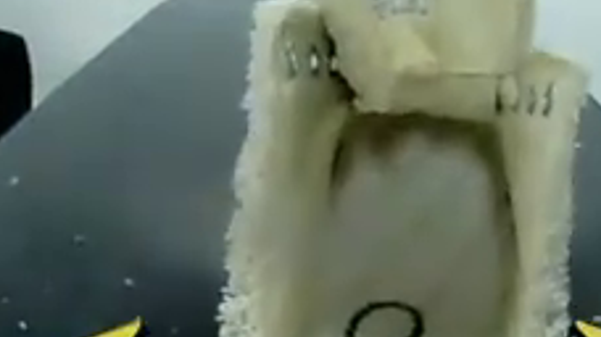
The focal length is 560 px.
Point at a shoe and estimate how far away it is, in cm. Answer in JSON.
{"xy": [401, 277], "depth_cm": 19.7}
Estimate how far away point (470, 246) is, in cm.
21.8
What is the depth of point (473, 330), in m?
0.174
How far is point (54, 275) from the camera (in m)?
0.183
